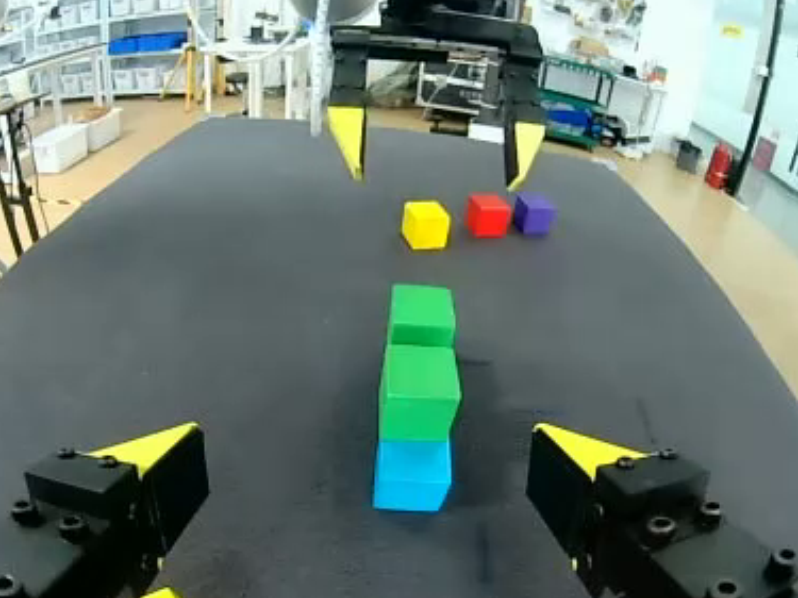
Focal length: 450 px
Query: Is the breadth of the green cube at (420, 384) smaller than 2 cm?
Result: No
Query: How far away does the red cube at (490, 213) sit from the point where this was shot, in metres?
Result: 0.401 m
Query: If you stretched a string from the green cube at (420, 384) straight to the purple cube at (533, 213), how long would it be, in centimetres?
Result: 29.1 cm
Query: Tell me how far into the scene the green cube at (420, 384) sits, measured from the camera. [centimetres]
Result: 17.4 cm
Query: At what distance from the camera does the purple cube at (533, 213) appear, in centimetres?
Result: 41.4 cm
